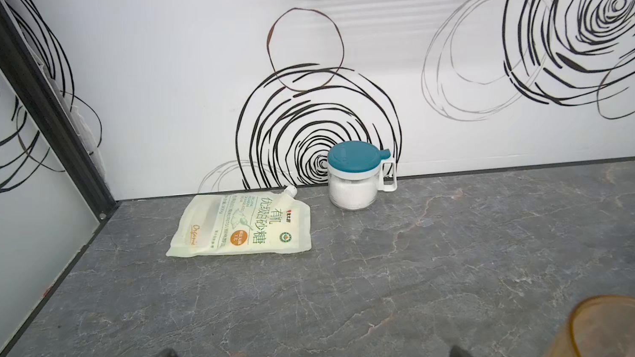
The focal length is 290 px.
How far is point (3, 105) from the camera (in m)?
0.405
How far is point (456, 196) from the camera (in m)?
0.484
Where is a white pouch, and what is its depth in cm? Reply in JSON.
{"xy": [247, 223], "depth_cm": 44.1}
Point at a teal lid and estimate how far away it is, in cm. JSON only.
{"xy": [352, 156], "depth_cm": 44.4}
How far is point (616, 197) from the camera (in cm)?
45.9
